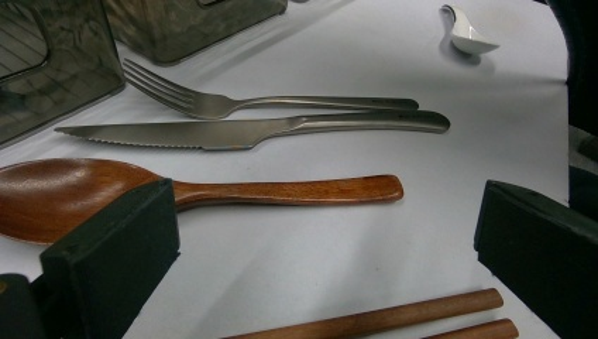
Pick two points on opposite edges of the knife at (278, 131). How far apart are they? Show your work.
Real size ≈ 21.3 cm
Endpoints: (92, 140), (449, 123)
Size in pixels = √((449 − 92)² + (140 − 123)²) = 357 px
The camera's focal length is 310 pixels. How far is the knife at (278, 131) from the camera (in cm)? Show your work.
Distance = focal length × real size ÷ size in pixels = 310 × 21.3 ÷ 357 = 18.5 cm
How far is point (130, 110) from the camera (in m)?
0.17
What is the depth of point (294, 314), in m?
0.12
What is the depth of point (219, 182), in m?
0.15
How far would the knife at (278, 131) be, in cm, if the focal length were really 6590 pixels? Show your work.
Distance = focal length × real size ÷ size in pixels = 6590 × 21.3 ÷ 357 = 393.2 cm
